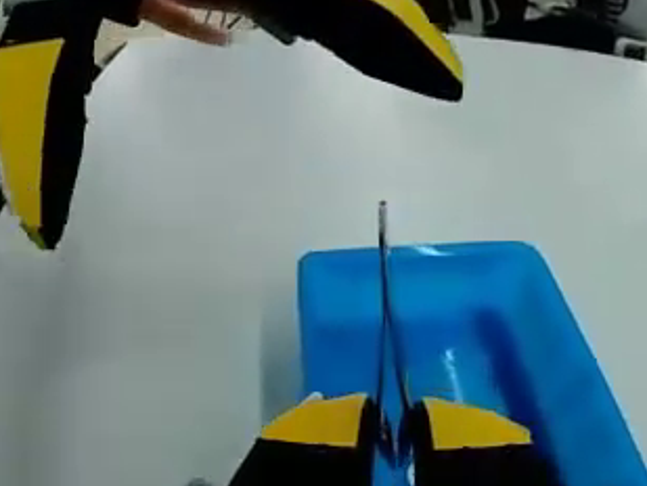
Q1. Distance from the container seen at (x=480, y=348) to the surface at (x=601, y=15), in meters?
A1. It comes to 2.090 m.

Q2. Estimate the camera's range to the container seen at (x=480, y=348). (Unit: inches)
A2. 8.8 in or so.

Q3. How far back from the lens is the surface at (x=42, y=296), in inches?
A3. Around 9.6 in.

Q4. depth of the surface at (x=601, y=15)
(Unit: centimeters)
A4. Estimated at 154.8 cm.

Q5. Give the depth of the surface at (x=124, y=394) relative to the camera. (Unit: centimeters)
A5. It's roughly 20.4 cm from the lens.

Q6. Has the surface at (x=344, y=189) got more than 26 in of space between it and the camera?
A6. no

